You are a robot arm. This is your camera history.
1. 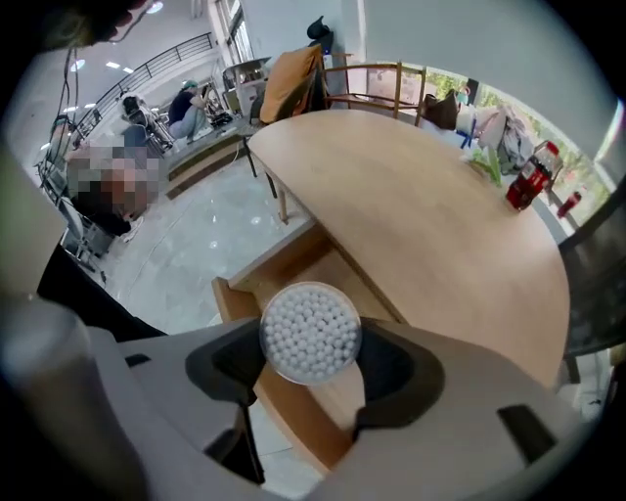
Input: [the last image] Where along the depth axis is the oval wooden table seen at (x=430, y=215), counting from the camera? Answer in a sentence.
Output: The camera is separated from the oval wooden table seen at (x=430, y=215) by 0.167 metres.
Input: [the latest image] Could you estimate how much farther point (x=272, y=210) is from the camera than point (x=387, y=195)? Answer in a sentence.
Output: Subtracting the depth of point (x=387, y=195) from that of point (x=272, y=210) gives 0.661 metres.
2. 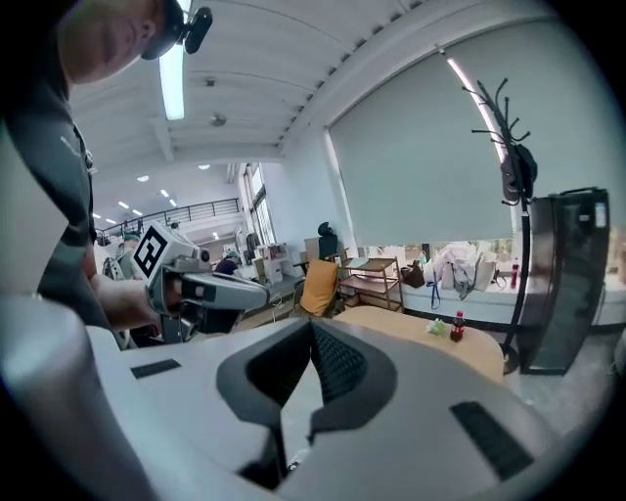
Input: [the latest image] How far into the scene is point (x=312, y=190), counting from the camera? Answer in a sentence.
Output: The estimated depth of point (x=312, y=190) from the camera is 2.174 metres.
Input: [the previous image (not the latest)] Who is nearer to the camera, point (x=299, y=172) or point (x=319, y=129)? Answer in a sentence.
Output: Looking at point (x=299, y=172) and point (x=319, y=129), what sits nearer the lens is point (x=299, y=172).
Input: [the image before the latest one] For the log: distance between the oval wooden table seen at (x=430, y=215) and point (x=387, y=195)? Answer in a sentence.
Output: The actual distance between the oval wooden table seen at (x=430, y=215) and point (x=387, y=195) is close to 0.067 metres.
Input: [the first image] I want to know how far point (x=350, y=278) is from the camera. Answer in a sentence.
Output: Measured from the camera, point (x=350, y=278) is 0.251 metres away.
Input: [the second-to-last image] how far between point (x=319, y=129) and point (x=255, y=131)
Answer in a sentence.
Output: Point (x=255, y=131) lies at a distance from point (x=319, y=129) of about 0.485 metres.
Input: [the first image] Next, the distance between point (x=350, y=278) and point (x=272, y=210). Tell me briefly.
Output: Straight-line distance, point (x=350, y=278) to point (x=272, y=210): 0.733 metres.
